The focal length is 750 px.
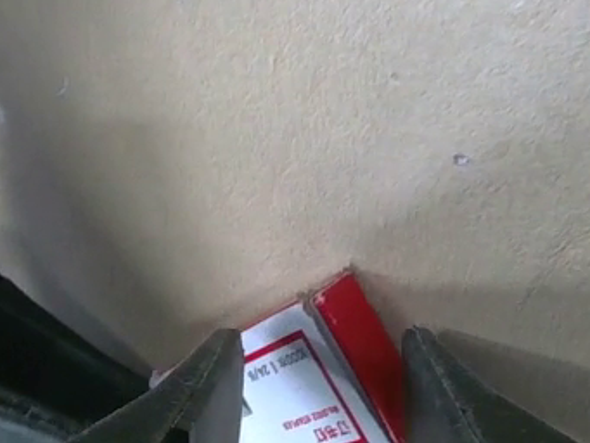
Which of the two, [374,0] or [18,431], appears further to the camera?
[18,431]

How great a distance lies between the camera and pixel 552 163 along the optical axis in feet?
0.395

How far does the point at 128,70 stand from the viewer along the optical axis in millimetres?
182

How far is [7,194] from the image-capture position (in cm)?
24.0

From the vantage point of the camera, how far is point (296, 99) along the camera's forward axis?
151 mm

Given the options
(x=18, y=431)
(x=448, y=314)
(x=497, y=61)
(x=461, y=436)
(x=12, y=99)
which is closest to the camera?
(x=461, y=436)

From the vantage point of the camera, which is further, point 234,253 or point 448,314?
point 234,253

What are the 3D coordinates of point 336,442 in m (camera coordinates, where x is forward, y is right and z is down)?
(0.159, 0.009, 0.048)

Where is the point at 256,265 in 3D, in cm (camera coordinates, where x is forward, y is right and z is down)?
(17.4, -0.9, 1.0)

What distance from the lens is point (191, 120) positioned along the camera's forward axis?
174 mm

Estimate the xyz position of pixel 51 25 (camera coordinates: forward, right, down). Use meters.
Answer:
(0.196, -0.062, -0.049)

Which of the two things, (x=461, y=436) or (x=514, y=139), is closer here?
(x=461, y=436)

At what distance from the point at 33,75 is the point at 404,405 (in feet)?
0.440

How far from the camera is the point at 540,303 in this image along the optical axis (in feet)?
0.425

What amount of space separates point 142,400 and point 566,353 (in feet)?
0.241

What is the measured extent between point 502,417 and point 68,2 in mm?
148

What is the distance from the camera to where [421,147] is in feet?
0.444

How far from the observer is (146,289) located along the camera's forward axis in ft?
0.680

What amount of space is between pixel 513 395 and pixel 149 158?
10.3cm

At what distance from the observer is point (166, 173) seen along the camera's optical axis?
18.6 centimetres

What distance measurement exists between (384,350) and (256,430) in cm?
3.8

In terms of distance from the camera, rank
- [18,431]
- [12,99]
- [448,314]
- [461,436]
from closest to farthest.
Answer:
1. [461,436]
2. [448,314]
3. [18,431]
4. [12,99]

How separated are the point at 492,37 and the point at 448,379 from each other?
55 millimetres
